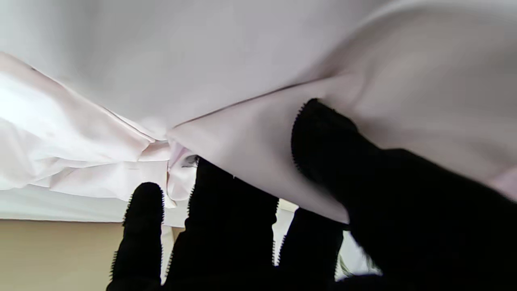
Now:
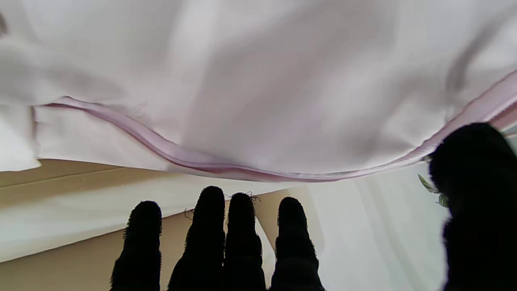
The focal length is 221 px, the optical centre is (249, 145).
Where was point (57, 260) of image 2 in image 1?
out of view
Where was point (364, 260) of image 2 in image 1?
out of view
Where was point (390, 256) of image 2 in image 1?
out of view
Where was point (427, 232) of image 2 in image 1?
out of view
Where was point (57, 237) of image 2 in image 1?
out of view
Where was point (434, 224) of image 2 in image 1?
out of view
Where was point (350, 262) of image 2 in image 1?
out of view
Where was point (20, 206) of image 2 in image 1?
out of view
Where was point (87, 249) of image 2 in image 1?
out of view
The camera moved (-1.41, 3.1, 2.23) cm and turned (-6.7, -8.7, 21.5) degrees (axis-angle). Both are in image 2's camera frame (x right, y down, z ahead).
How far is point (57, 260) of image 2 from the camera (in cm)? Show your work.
In image 1: out of view, so can't triangulate
Depth by eye ≈ 22.7 cm
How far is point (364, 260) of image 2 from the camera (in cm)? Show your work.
In image 1: out of view, so can't triangulate
Depth by eye ≈ 44.1 cm
